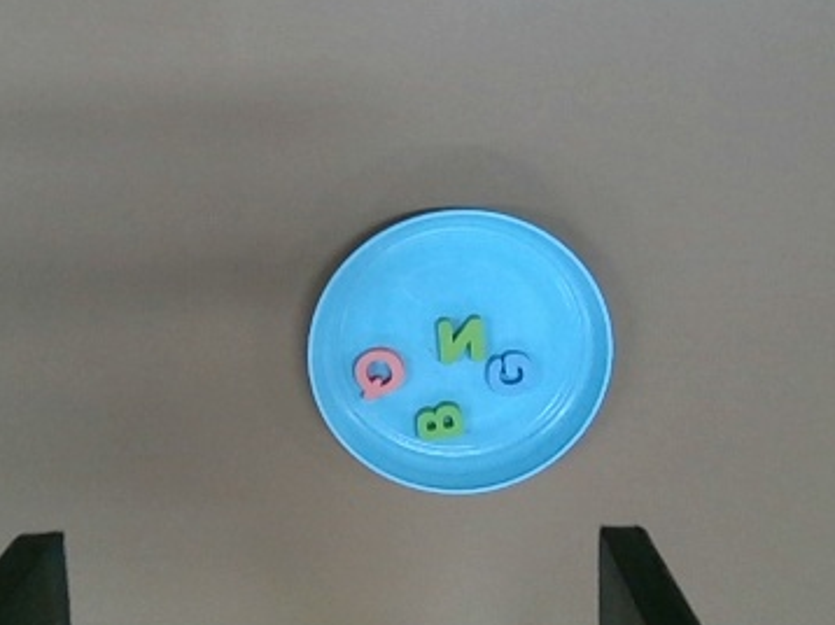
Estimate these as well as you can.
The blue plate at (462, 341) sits 0.439 meters from the gripper's fingertips.
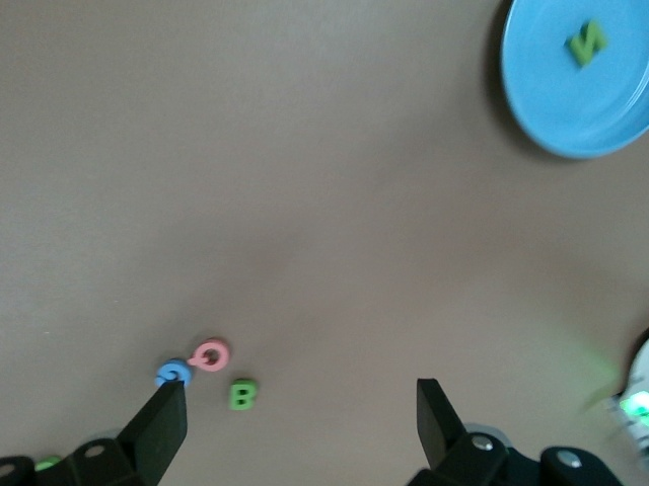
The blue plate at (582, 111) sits 0.401 meters from the gripper's fingertips.
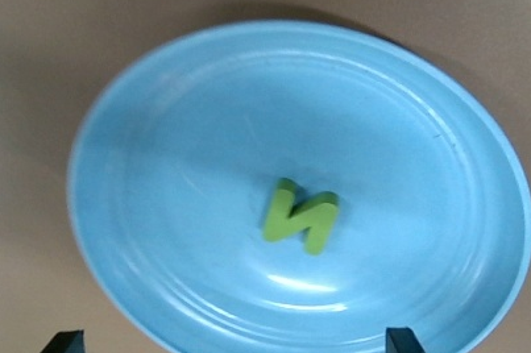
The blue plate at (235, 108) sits 0.094 meters from the gripper's fingertips.
